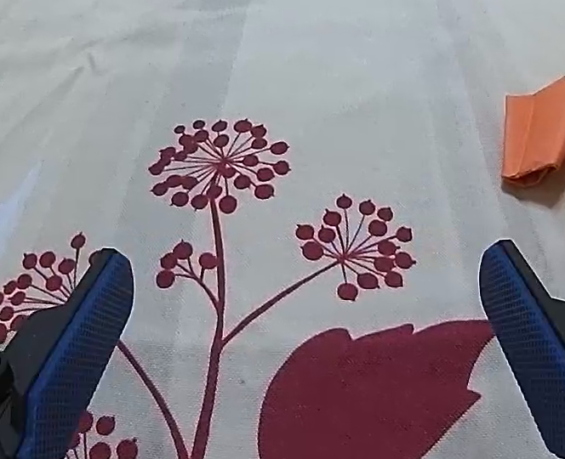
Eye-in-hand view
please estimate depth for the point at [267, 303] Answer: about 0.169 metres
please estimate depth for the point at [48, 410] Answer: about 0.075 metres
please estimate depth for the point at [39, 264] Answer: about 0.179 metres
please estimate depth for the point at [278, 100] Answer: about 0.232 metres
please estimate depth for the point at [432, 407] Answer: about 0.144 metres
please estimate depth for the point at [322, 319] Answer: about 0.165 metres
